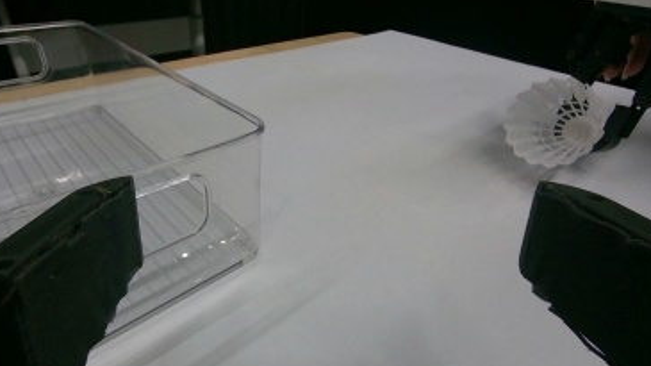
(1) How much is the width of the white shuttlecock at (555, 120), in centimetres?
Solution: about 7.6 centimetres
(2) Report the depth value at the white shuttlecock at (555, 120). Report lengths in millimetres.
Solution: about 303 millimetres
